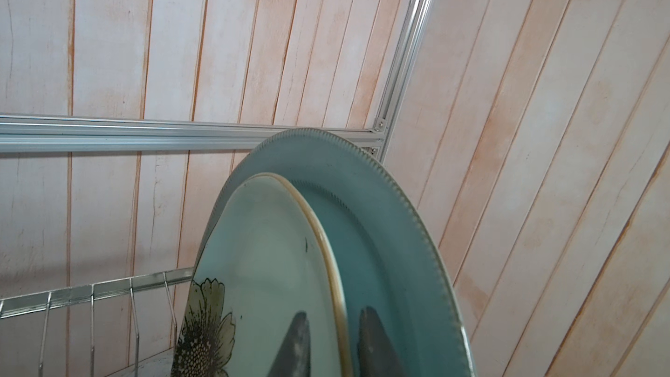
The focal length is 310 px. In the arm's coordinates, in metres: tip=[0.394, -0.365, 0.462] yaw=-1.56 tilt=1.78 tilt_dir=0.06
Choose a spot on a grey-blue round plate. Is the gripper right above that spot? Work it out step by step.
Grey-blue round plate: at (380, 226)
Going straight down, the gripper lands at: (331, 328)
Gap right in the picture ≈ 0.014 m
Gap up in the picture ≈ 0.029 m
Picture right, in the arm's axes = (cos(yaw), sin(yaw)) = (cos(-1.56), sin(-1.56)) = (0.011, -1.000)
Picture up, in the arm's axes = (-sin(yaw), cos(yaw)) = (1.000, 0.011)
Move = gap right × picture right + gap up × picture up = 0.014 × (0.011, -1.000) + 0.029 × (1.000, 0.011) = (0.029, -0.014) m
Target = tip + move = (0.394, -0.365) + (0.029, -0.014) = (0.423, -0.379) m
Distance to move = √(0.029² + (-0.014)²) = 0.032 m
Lined up (within 0.02 m)? 0.032 ≥ 0.02, so no
